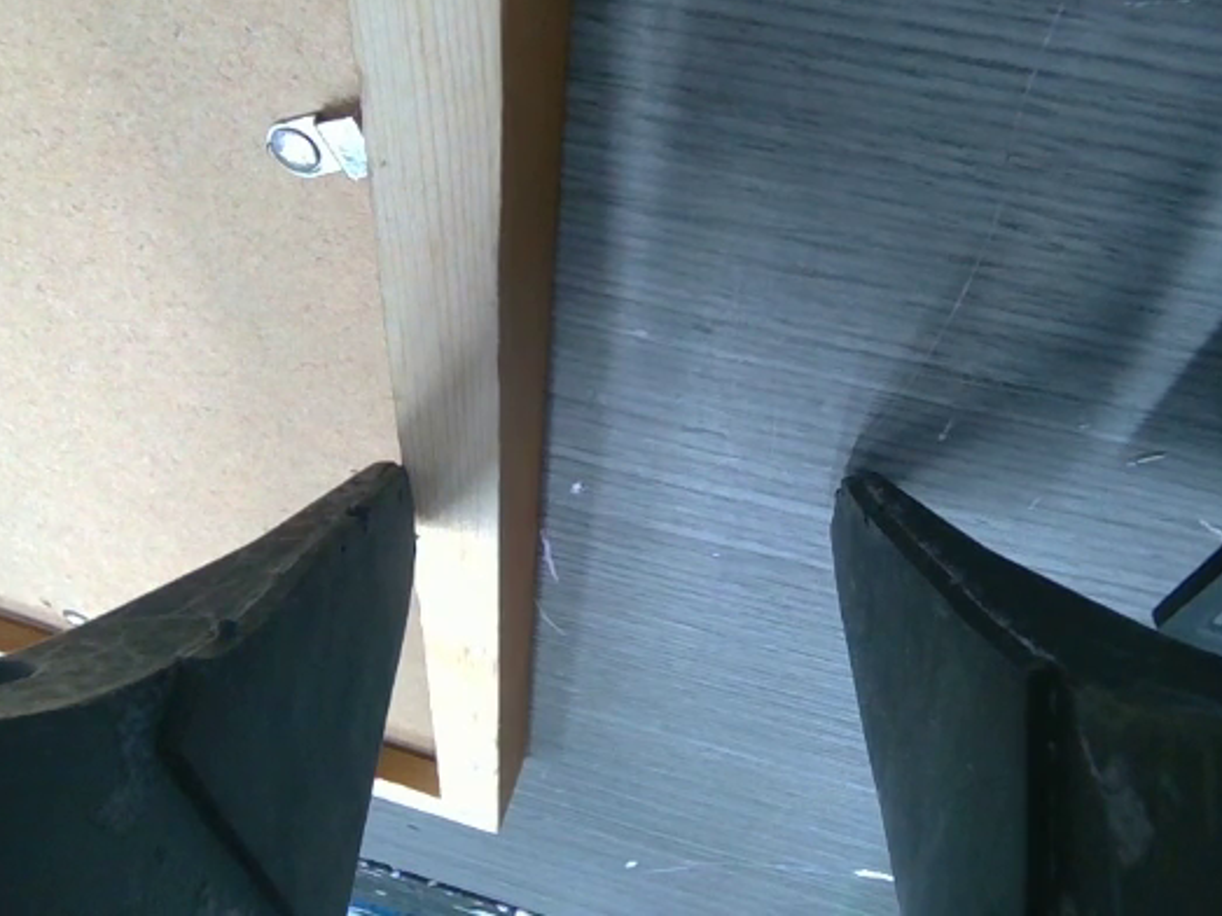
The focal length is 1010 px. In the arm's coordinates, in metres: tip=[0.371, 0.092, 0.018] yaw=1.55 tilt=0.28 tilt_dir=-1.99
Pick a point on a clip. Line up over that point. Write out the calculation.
Clip: pixel (314, 148)
Where the gripper would land: (638, 443)
Error right in the image ~ -0.035 m
Error up in the image ~ 0.054 m
Image right, in the arm's axes = (cos(yaw), sin(yaw)) = (cos(1.55), sin(1.55)) = (0.021, 1.000)
Image up, in the arm's axes = (-sin(yaw), cos(yaw)) = (-1.000, 0.021)
Move = error right * image right + error up * image up = -0.035 * (0.021, 1.000) + 0.054 * (-1.000, 0.021) = (-0.055, -0.034) m
Goal = tip + move = (0.371, 0.092) + (-0.055, -0.034) = (0.316, 0.058) m
Distance to move = sqrt((-0.055)**2 + (-0.034)**2) = 0.065 m
Lined up to begin with (within 0.02 m)? 0.065 >= 0.02, so no
